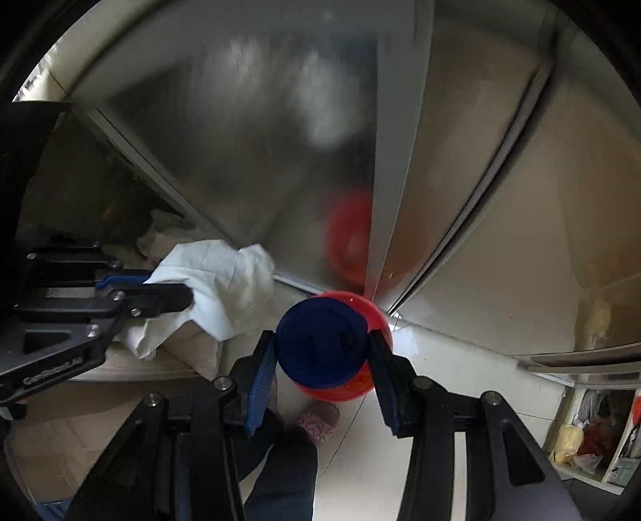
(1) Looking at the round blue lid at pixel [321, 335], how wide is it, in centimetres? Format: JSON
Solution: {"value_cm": 4.3}
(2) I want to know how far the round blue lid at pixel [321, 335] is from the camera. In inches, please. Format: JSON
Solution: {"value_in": 4.3}
